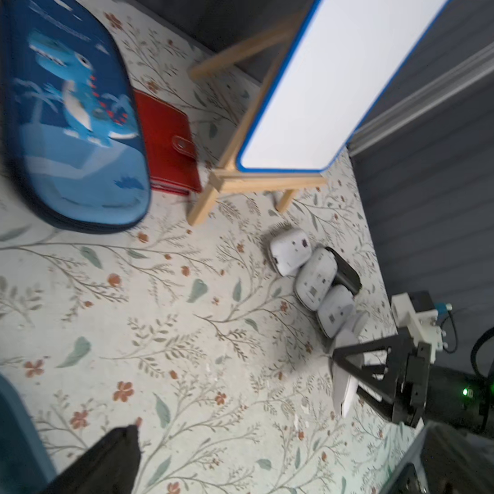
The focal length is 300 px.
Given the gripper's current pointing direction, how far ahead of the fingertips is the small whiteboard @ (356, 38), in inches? Still 11.5 inches.
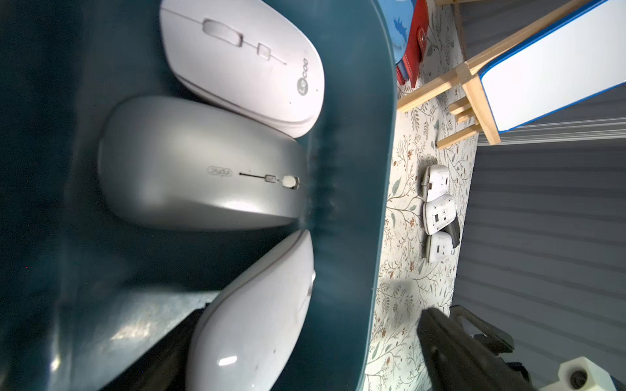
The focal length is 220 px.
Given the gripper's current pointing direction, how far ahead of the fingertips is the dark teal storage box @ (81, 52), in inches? Still 1.5 inches.
